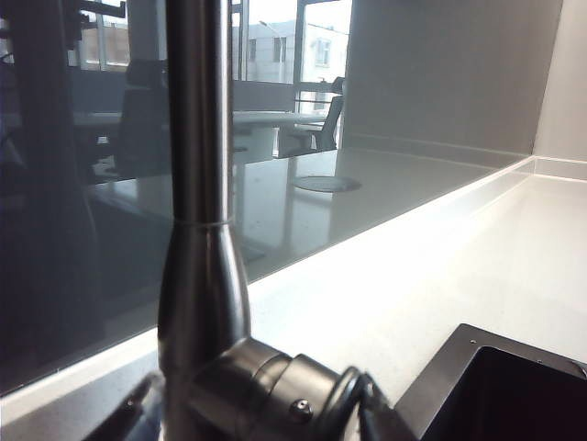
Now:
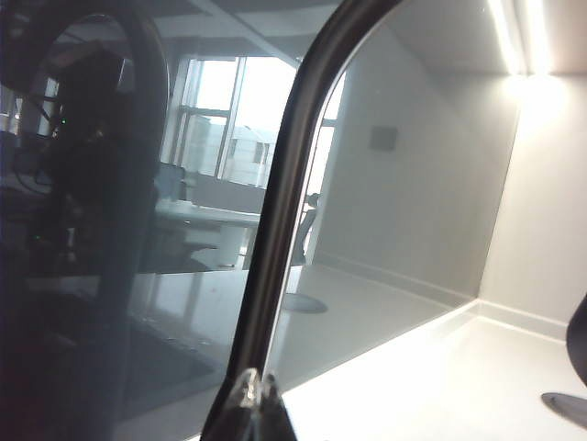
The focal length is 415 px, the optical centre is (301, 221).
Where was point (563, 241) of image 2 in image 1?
out of view
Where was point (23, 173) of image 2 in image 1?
out of view
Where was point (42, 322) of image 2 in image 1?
out of view
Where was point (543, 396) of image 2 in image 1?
out of view
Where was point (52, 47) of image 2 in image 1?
out of view
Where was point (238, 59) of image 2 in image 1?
out of view
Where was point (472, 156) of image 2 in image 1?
out of view
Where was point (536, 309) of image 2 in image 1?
out of view
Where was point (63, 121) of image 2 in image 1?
out of view
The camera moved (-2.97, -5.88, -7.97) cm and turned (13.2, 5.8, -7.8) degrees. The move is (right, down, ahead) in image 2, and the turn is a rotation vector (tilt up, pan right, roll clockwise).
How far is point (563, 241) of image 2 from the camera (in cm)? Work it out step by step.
Same point in image 1: out of view, so can't triangulate
Depth by eye ≈ 108.7 cm
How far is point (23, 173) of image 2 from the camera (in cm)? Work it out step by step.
Same point in image 1: out of view, so can't triangulate
Depth by eye ≈ 20.8 cm
